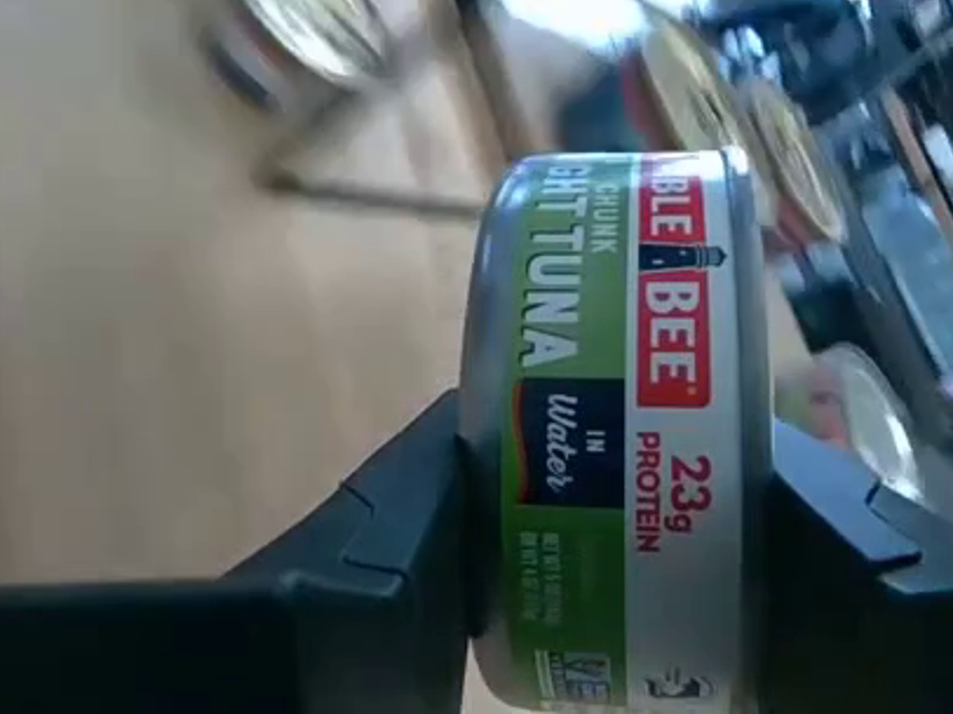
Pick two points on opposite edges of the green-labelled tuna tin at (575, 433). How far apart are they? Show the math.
Physical span: about 3.1 cm
Edges: (461, 433), (749, 433)
Span in pixels = 749 - 461 = 288 px
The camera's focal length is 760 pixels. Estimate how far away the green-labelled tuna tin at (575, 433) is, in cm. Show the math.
Depth = focal length * physical span / span in pixels = 760 * 3.1 / 288 = 8.2 cm
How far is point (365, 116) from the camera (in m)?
0.429
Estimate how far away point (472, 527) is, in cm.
8.3
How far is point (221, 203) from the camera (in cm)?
33.3
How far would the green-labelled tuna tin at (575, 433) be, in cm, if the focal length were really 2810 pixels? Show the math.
Depth = focal length * physical span / span in pixels = 2810 * 3.1 / 288 = 30.2 cm
